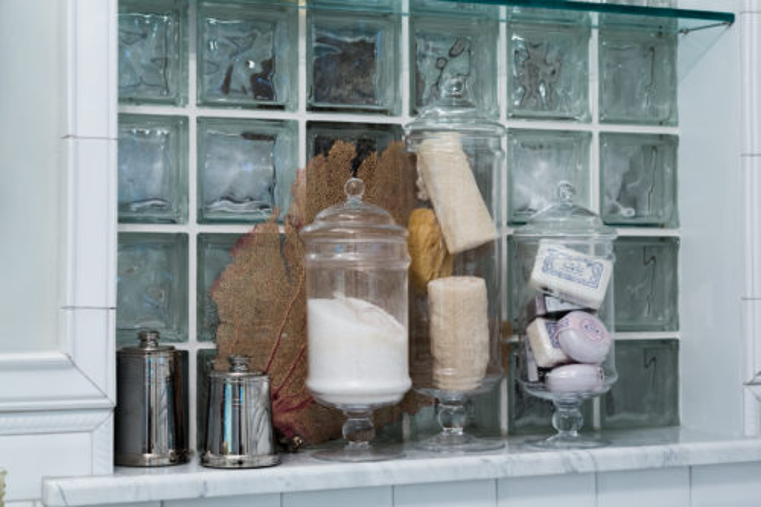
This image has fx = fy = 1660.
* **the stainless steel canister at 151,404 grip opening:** 0.3 feet
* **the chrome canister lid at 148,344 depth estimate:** 7.1 feet
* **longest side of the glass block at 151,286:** 0.5 feet
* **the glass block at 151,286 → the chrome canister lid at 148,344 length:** 0.4 feet
